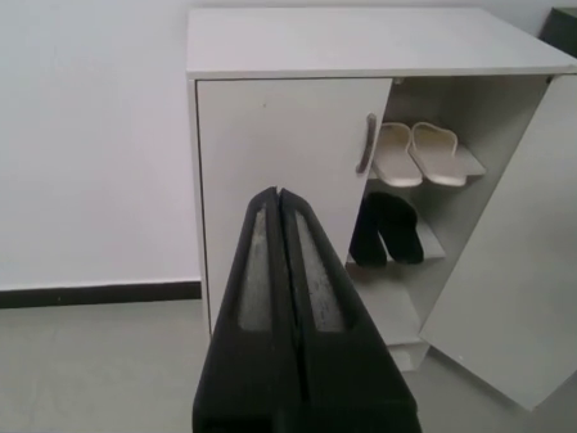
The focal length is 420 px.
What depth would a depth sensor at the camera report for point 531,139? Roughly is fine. ~71 cm
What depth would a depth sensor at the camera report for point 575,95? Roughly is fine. ~65 cm
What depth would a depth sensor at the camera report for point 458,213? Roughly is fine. ~94 cm
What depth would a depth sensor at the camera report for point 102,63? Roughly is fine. ~79 cm
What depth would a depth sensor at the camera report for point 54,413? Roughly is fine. ~99 cm
